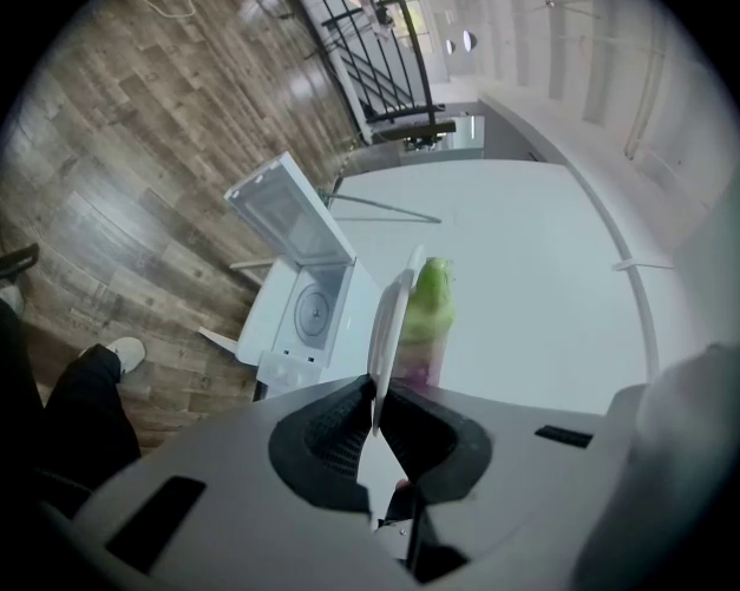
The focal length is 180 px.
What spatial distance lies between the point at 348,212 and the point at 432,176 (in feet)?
2.307

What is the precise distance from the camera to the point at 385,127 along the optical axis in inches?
78.64

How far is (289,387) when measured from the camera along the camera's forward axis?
41.4 centimetres

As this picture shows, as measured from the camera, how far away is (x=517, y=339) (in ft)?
1.935

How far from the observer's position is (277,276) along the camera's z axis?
1.878ft

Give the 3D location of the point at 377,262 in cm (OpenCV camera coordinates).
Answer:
(3.9, -18.2, 96.7)

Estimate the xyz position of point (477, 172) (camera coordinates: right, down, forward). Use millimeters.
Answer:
(800, -915, 1045)

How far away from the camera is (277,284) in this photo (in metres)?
0.572

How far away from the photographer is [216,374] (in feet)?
2.209

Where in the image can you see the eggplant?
(431, 308)

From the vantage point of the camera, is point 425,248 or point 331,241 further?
point 425,248

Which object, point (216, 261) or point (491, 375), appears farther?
point (216, 261)

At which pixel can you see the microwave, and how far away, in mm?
(305,312), 638 mm

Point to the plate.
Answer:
(390, 328)

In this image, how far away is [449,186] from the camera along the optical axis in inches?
41.74

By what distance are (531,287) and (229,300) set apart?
144.0cm

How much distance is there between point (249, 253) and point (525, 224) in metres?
1.542

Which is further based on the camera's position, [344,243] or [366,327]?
[366,327]

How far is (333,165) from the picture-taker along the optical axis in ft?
4.971

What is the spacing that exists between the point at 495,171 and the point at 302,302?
1.564m
